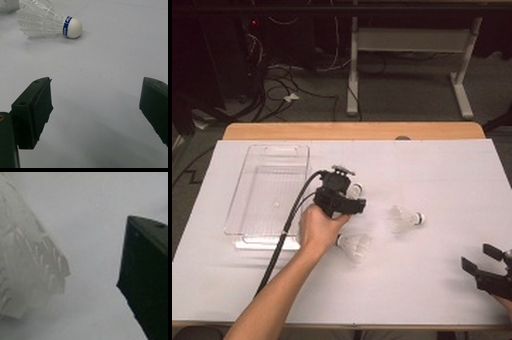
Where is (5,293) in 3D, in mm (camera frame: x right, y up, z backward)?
(-32, -15, -137)

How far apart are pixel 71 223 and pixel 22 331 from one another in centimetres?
5.4

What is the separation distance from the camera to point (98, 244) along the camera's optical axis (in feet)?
0.521

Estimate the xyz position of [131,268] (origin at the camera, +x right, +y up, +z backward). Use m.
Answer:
(0.014, -0.004, -0.108)

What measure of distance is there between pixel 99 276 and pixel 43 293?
2.7 cm

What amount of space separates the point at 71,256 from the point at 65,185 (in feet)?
0.115

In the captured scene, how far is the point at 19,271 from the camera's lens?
0.141m

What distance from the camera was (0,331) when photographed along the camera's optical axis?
0.431 ft

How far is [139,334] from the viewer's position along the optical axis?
0.498 ft

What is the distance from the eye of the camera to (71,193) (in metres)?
0.163

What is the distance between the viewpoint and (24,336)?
134mm

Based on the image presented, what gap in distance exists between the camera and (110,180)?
17.3 cm

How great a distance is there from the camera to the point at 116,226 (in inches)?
6.51

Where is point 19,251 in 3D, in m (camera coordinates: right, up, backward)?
(-0.028, 0.002, -0.143)

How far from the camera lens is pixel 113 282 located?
0.156 meters

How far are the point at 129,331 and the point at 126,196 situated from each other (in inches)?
2.57
